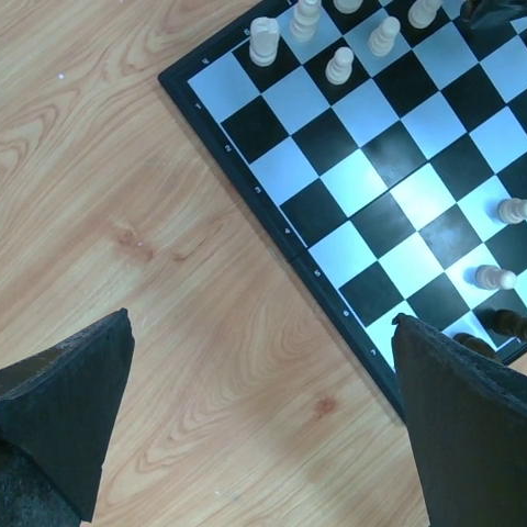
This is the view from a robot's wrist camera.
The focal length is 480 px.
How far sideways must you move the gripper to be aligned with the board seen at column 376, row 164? right: 70 mm
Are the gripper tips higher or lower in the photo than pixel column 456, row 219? lower
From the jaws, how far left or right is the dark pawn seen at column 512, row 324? right: 154 mm
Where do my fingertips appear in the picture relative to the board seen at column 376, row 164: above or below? below
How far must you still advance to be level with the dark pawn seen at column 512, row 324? 78 mm
